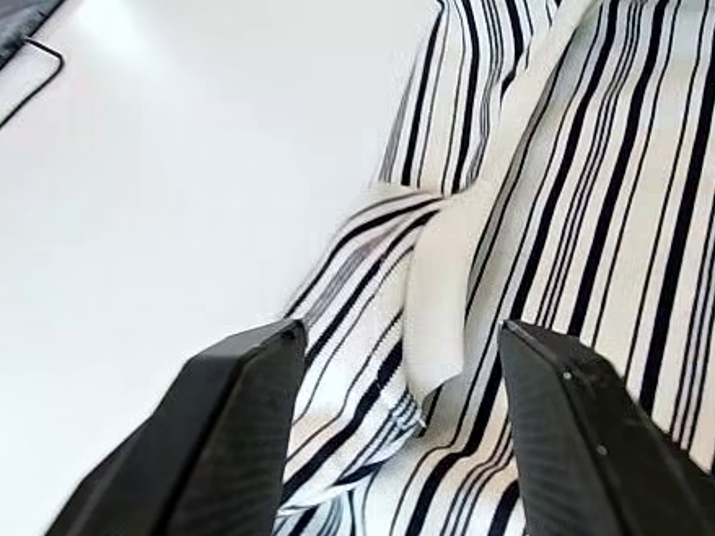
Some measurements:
* **distance from camera to the point at x=650, y=114 (cm):** 19
* **farther target (the point at x=622, y=440, the point at x=611, y=74):** point at x=611, y=74
* **the point at x=481, y=352 camera range (cm):** 16
* **the point at x=494, y=424 depth (from camera) (cm):** 15
* **the point at x=212, y=439 depth (cm):** 6
* **the point at x=585, y=150 depth from viewpoint (cm):** 19
